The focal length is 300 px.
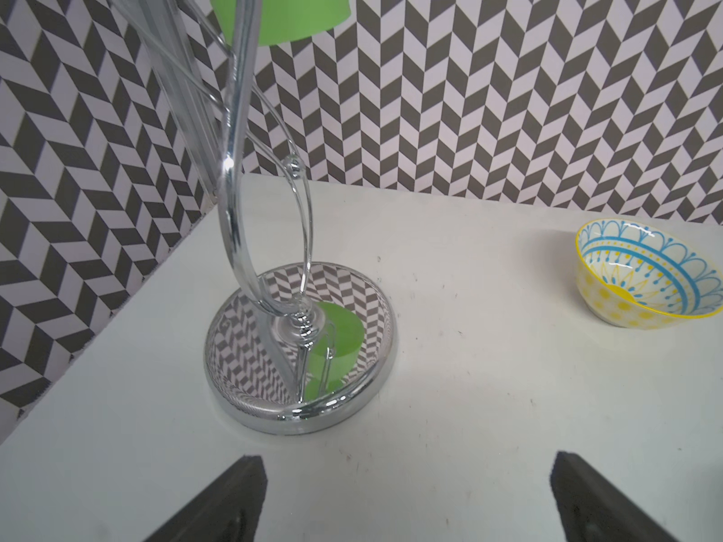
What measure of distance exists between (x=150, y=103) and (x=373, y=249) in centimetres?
31.7

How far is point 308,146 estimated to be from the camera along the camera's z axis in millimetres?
455

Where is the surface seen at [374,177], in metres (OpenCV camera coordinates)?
(0.023, -0.131, 0.466)

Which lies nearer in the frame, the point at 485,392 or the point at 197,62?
the point at 485,392

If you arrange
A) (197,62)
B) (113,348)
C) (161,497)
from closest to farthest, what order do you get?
(161,497) < (113,348) < (197,62)

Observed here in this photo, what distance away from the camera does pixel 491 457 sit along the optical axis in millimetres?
202

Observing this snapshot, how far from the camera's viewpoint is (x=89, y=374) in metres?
0.26

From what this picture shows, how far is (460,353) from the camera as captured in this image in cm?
26.0

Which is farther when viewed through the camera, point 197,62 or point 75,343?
point 197,62

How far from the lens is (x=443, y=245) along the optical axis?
0.37m

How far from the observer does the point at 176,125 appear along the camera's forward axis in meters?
0.43

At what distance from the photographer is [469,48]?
0.35 metres

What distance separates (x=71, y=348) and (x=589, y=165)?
647 millimetres

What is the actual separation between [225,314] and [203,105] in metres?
0.28

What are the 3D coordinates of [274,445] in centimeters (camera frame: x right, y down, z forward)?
(-6.0, 11.6, 21.5)

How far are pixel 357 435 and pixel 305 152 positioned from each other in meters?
0.38

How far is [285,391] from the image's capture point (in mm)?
230
